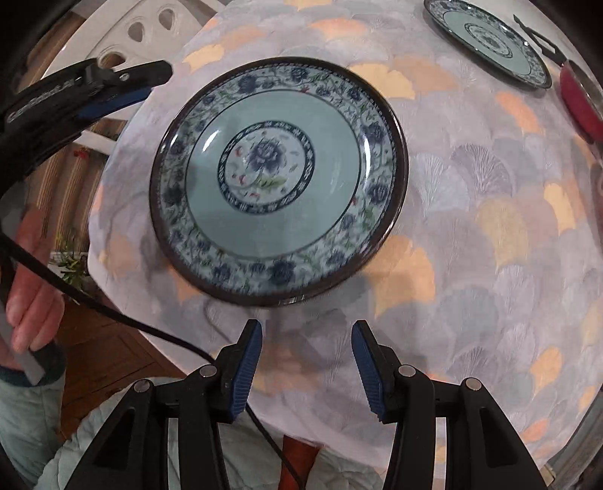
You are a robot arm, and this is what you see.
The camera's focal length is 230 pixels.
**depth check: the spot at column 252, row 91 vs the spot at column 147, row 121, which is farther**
the spot at column 147, row 121

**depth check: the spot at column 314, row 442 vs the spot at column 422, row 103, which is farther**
the spot at column 314, row 442

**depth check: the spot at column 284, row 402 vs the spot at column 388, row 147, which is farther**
the spot at column 284, row 402

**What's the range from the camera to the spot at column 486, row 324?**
0.113 meters

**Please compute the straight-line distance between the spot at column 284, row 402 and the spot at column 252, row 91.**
0.217 meters

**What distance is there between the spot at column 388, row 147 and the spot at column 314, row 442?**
0.205 meters

